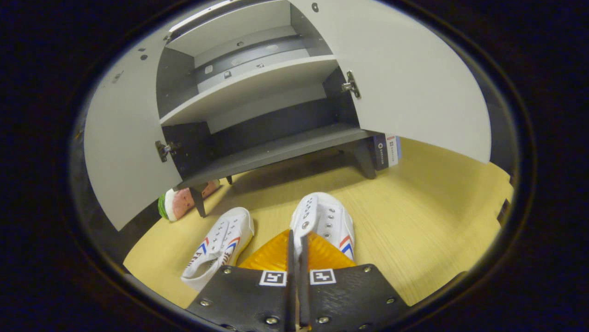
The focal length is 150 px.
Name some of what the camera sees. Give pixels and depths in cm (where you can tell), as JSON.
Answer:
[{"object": "open grey shoe cabinet", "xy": [258, 91], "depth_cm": 35.1}, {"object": "yellow wooden floor", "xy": [424, 211]}]

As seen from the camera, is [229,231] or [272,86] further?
[272,86]

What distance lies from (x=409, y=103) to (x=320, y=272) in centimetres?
19.7

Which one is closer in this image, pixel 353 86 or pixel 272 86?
pixel 353 86

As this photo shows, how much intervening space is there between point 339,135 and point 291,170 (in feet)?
0.839

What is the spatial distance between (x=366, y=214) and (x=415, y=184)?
13.9cm

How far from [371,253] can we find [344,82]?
355mm

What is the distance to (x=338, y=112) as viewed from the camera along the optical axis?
0.413 metres

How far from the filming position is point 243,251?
19.1 centimetres

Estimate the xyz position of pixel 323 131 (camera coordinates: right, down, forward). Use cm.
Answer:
(7.6, -10.3, 37.1)

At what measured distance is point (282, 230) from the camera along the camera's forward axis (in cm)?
23.1

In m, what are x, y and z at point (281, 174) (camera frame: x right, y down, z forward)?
(-0.041, 0.032, 0.476)

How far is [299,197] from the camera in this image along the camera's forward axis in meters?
0.321

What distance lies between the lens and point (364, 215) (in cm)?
21.0

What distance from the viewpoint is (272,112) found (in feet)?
1.609

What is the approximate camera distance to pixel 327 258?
86 mm

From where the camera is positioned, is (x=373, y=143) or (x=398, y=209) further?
(x=373, y=143)

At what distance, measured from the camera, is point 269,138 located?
526mm
